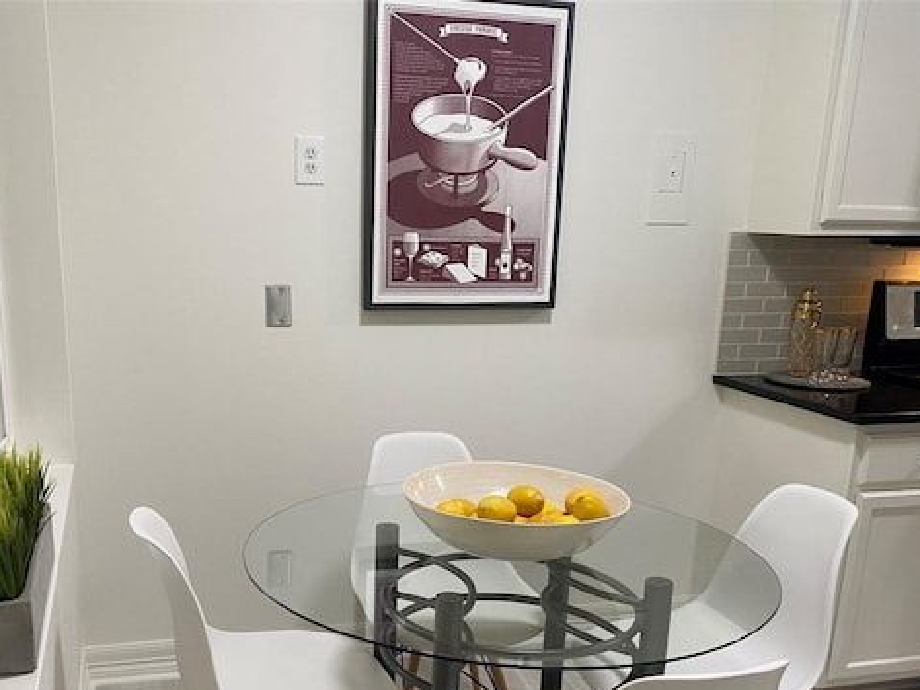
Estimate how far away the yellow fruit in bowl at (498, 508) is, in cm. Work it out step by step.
Endpoints: (475, 509), (516, 509)
Physical span ≈ 7.4 cm
Span in pixels = 516 − 475 = 41 px
Focal length ≈ 960 px
Depth = focal length × physical span / span in pixels = 960 × 7.4 / 41 = 173.3 cm
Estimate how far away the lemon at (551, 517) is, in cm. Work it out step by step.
Endpoints: (529, 520), (578, 520)
Physical span ≈ 9.1 cm
Span in pixels = 578 − 529 = 49 px
Depth = focal length × physical span / span in pixels = 960 × 9.1 / 49 = 178.3 cm
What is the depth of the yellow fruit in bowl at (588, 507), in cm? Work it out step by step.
Endpoints: (566, 506), (608, 506)
Physical span ≈ 8.1 cm
Span in pixels = 608 − 566 = 42 px
Depth = focal length × physical span / span in pixels = 960 × 8.1 / 42 = 185.1 cm
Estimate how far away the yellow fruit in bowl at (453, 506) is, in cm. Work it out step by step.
Endpoints: (436, 504), (477, 509)
Physical span ≈ 8.1 cm
Span in pixels = √((477 − 436)² + (509 − 504)²) = 41 px
Depth = focal length × physical span / span in pixels = 960 × 8.1 / 41 = 189.7 cm
